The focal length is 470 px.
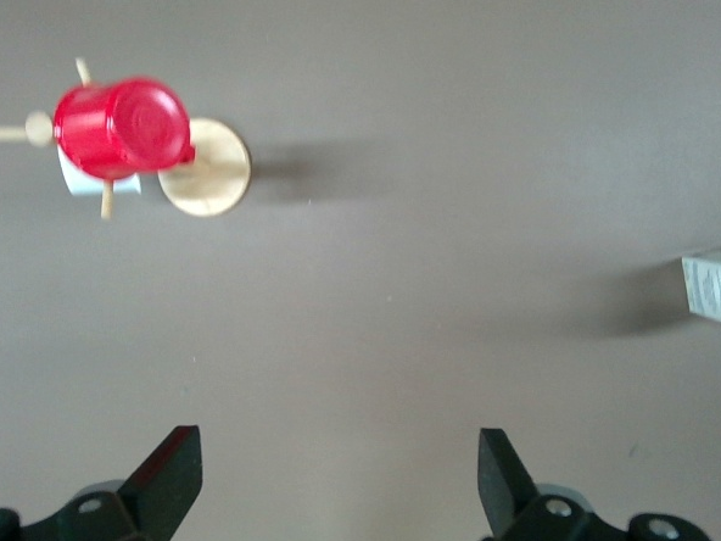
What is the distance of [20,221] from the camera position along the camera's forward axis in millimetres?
671

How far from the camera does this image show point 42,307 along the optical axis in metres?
0.683

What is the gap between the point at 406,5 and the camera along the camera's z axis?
0.586m

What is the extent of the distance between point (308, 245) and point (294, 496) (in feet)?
1.198

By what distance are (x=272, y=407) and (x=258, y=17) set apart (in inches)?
20.45

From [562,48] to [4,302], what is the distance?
32.90 inches

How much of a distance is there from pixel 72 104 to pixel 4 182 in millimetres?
430

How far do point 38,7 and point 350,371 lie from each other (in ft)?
2.083

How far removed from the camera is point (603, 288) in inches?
23.60

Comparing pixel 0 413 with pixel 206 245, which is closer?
pixel 206 245

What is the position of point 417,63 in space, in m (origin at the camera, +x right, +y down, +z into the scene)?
(0.071, -0.259, 0.592)

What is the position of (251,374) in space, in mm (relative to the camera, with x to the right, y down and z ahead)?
(-153, 146, 663)

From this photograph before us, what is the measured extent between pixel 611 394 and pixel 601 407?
0.075 feet

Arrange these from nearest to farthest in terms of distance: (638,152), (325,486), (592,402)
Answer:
(638,152), (592,402), (325,486)

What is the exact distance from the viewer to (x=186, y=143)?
0.370 m

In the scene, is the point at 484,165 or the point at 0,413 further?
the point at 0,413

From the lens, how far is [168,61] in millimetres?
623

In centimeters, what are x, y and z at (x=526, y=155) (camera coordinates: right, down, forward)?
(20.9, -14.5, 59.1)

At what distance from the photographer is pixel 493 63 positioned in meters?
0.583

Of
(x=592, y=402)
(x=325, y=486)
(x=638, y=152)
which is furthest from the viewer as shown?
(x=325, y=486)

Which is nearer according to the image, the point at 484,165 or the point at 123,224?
the point at 484,165

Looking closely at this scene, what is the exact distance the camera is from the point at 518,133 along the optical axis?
0.589m

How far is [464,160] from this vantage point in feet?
1.966
